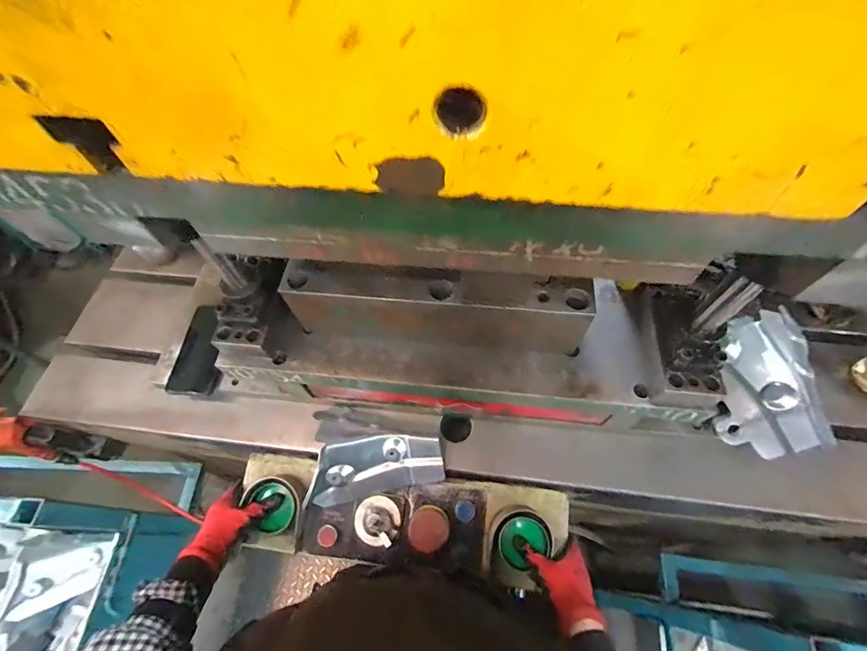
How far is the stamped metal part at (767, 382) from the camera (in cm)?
55.2
